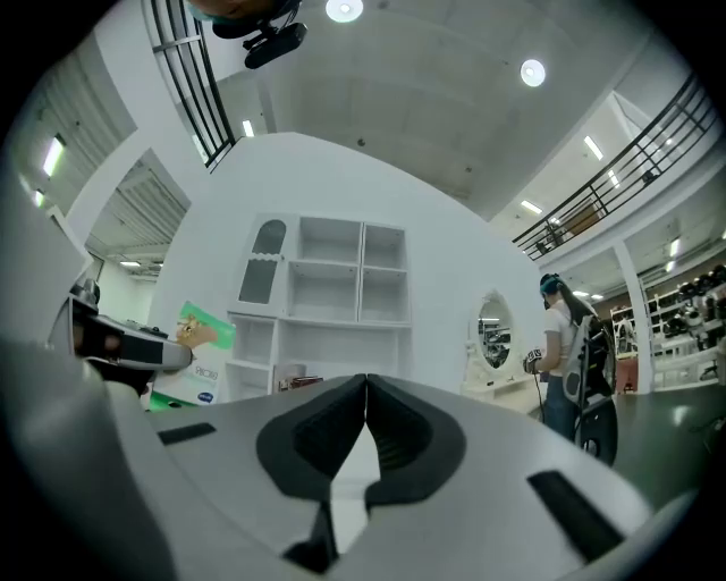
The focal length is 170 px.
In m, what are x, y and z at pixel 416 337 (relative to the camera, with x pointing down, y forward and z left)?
(0.333, 1.150, -0.354)

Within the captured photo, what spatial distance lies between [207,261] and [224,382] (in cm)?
89.7

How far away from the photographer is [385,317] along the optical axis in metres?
1.16

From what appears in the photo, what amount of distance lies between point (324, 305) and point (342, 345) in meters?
0.28

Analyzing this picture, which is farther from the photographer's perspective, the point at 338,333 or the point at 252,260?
the point at 338,333

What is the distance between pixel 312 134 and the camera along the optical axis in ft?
11.19

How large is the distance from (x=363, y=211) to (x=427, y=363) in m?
1.30

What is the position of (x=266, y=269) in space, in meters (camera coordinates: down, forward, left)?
(-0.116, 0.882, 0.564)

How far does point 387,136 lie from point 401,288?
14.983ft

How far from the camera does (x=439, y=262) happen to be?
53.85 inches

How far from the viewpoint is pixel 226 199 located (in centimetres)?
122.1

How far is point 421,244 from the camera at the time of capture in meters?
1.39

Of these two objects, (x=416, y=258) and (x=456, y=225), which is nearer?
(x=416, y=258)

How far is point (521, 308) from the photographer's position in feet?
4.60

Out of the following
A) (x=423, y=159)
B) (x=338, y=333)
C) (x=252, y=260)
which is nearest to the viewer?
(x=252, y=260)

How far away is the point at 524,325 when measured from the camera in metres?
1.35

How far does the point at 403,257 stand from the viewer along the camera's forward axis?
111.1cm

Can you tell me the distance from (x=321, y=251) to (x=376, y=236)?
0.41m

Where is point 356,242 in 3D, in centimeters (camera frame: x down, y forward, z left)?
(-36.5, 128.1, 7.2)

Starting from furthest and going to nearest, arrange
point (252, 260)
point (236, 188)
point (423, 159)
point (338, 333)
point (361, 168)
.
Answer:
point (423, 159) > point (361, 168) > point (236, 188) > point (338, 333) > point (252, 260)

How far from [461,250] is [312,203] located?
4.576 feet

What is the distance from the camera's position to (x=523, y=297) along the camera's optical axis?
1.45m

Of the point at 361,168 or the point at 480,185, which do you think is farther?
the point at 480,185
